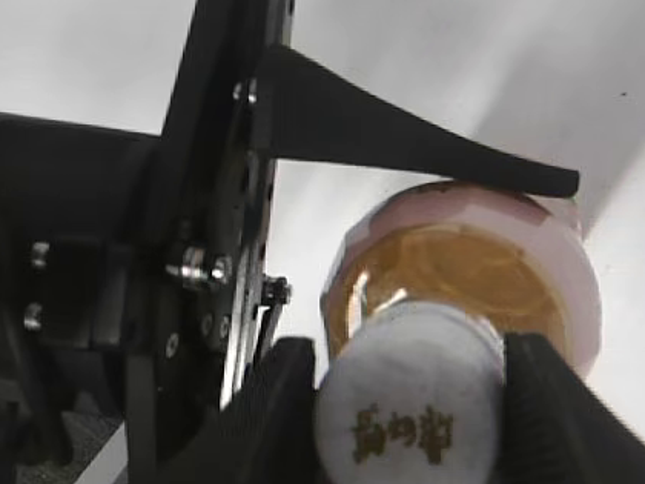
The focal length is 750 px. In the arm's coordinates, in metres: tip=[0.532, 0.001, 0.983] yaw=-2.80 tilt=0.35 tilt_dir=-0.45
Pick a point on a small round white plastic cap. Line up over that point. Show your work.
Small round white plastic cap: pixel (407, 430)
Spot straight below the gripper: (412, 394)
Gap right in the picture ≈ 0.002 m
Gap up in the picture ≈ -0.001 m
Picture right, in the arm's axes = (cos(yaw), sin(yaw)) = (cos(-2.80), sin(-2.80)) = (-0.942, -0.335)
Picture up, in the arm's axes = (-sin(yaw), cos(yaw)) = (0.335, -0.942)
Move = gap right * picture right + gap up * picture up = 0.002 * (-0.942, -0.335) + (-0.001) * (0.335, -0.942) = (-0.002, 0.000) m
Goal = tip + move = (0.532, 0.001) + (-0.002, 0.000) = (0.530, 0.001) m
Distance to move = sqrt((-0.002)^2 + 0.000^2) = 0.002 m
Lined up already (within 0.02 m)? 0.002 < 0.02, so yes
